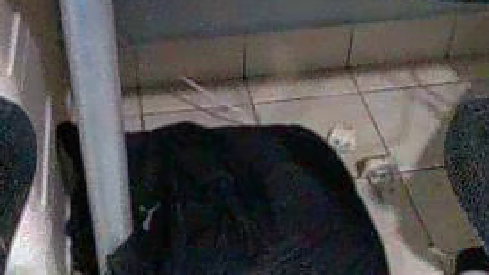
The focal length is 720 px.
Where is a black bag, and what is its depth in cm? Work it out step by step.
Location: (236, 247)
Edge pixels: (71, 251), (387, 261)
Apparent size = sqrt((387 - 71)**2 + (261 - 251)**2) = 316 px
Real size ~ 38.6 cm
Distance = focal length * real size / apparent size = 720 * 38.6 / 316 = 87.9 cm
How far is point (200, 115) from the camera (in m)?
1.185
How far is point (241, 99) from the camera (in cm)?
121.3
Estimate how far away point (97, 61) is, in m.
0.610
